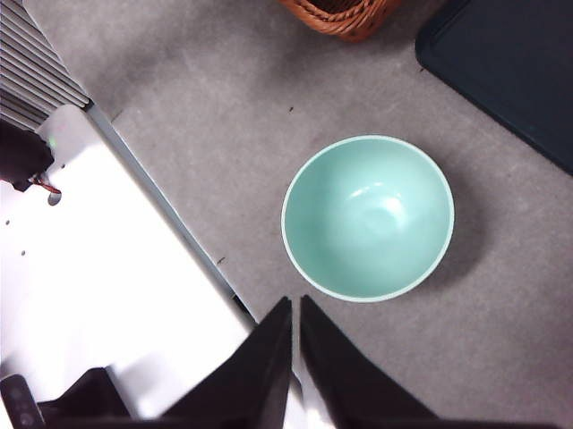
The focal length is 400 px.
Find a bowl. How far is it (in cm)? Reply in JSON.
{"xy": [367, 217], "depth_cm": 32.7}
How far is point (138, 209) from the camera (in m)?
0.413
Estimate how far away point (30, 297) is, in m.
0.426
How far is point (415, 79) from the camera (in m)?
0.353
